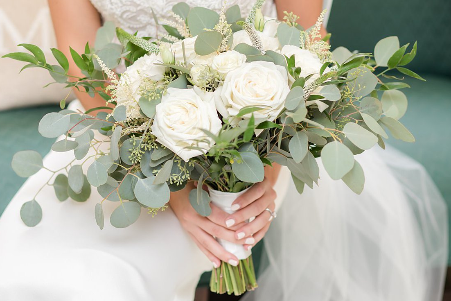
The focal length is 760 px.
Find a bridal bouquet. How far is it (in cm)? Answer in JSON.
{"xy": [215, 114], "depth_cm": 90.8}
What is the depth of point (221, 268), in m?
1.078
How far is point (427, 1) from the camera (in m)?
1.685
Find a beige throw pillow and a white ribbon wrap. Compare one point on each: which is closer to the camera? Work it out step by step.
Beige throw pillow: at (1, 27), depth ~ 151.9 cm
White ribbon wrap: at (226, 207), depth ~ 103.7 cm
Compare the depths: 103.7 < 151.9
Closer to the camera: white ribbon wrap
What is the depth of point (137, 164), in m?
0.978
